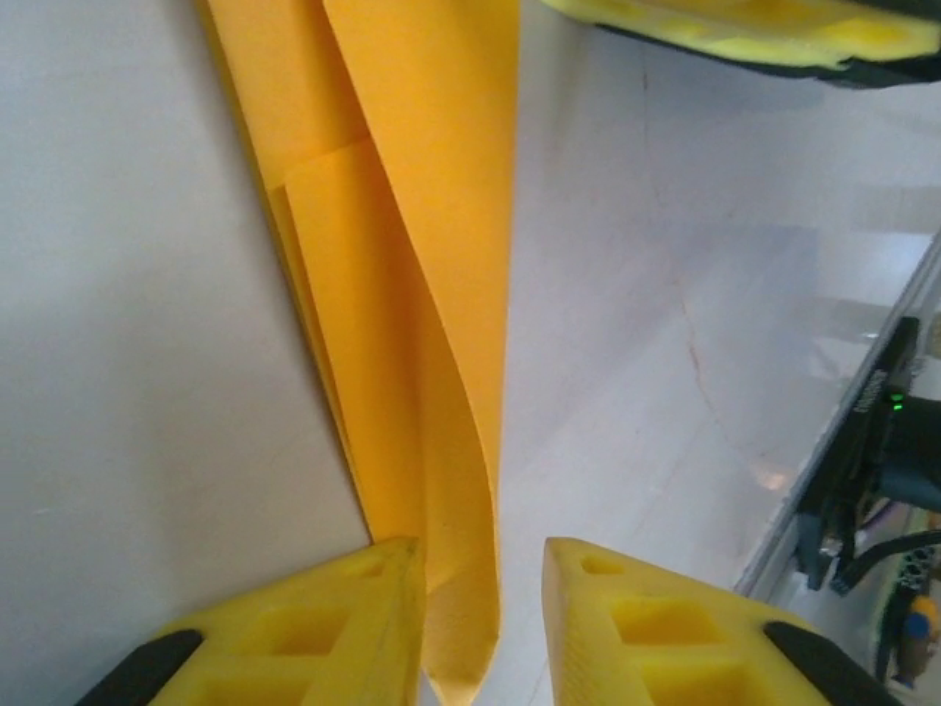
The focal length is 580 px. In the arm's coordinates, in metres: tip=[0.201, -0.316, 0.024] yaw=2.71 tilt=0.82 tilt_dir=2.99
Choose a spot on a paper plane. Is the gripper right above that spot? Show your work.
Paper plane: at (412, 221)
Where the gripper would land: (458, 554)
Gap right in the image ≈ -0.008 m
Gap up in the image ≈ 0.055 m
Image right, in the arm's axes = (cos(yaw), sin(yaw)) = (cos(2.71), sin(2.71)) = (-0.908, 0.418)
Image up, in the arm's axes = (-sin(yaw), cos(yaw)) = (-0.418, -0.908)
Move = gap right × image right + gap up × image up = -0.008 × (-0.908, 0.418) + 0.055 × (-0.418, -0.908) = (-0.016, -0.053) m
Goal = tip + move = (0.201, -0.316) + (-0.016, -0.053) = (0.185, -0.369) m
Length of the move = √((-0.016)² + (-0.053)²) = 0.055 m
Lined up (within 0.02 m)? 0.055 ≥ 0.02, so no
